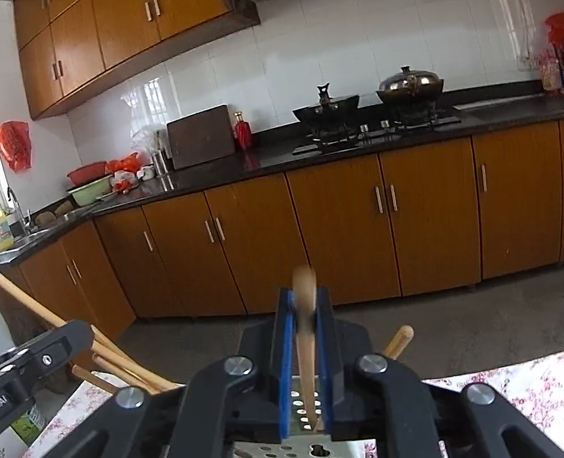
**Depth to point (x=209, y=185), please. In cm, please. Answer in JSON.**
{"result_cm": 145.2}

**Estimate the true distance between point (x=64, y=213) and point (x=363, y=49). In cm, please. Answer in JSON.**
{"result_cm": 206.9}

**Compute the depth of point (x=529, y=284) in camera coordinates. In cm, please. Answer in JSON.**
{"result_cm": 126.3}

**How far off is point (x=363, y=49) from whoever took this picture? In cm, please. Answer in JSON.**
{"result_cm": 157.4}

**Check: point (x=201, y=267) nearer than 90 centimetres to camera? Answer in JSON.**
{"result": false}

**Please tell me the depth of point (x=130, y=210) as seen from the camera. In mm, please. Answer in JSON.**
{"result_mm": 1609}

